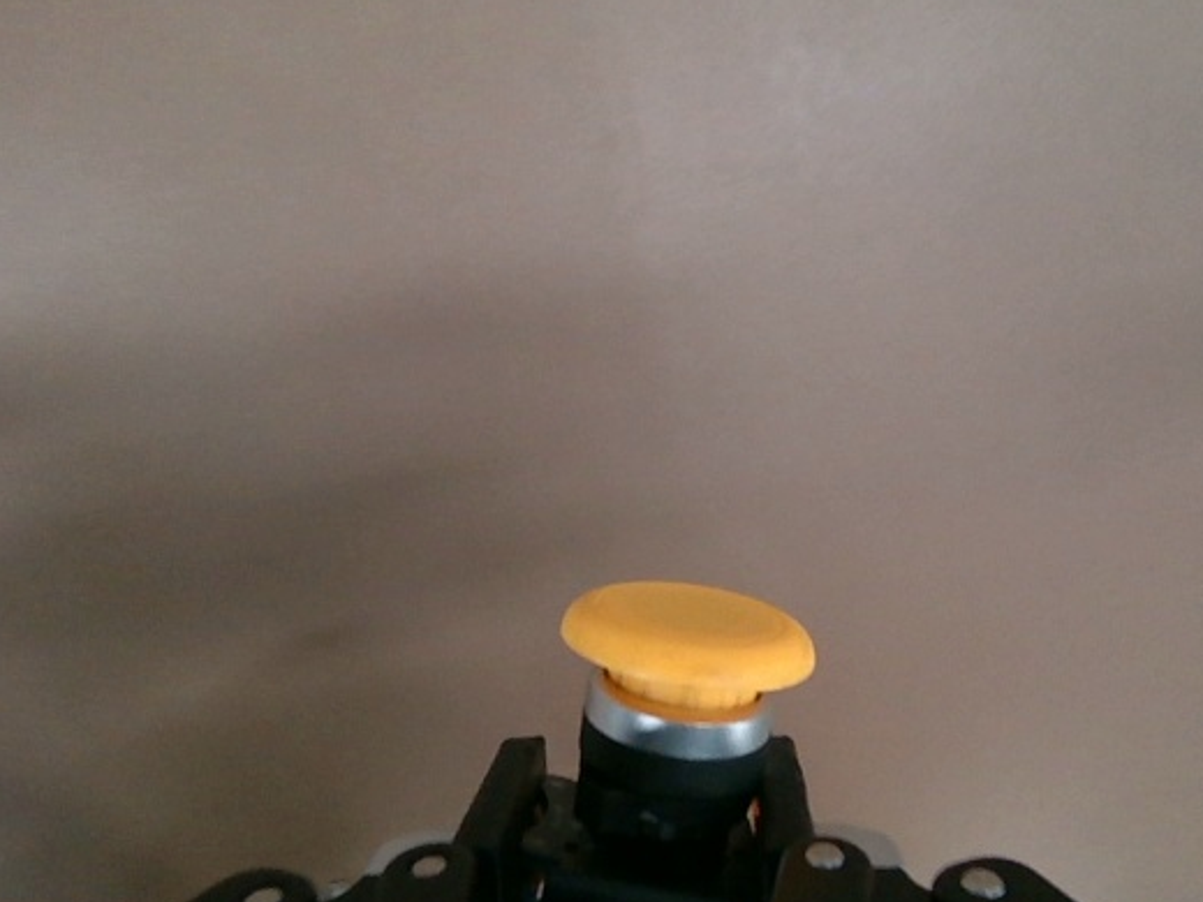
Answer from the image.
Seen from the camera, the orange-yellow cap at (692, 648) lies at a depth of 13.6 cm.
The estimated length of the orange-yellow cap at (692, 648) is 3.9 cm.
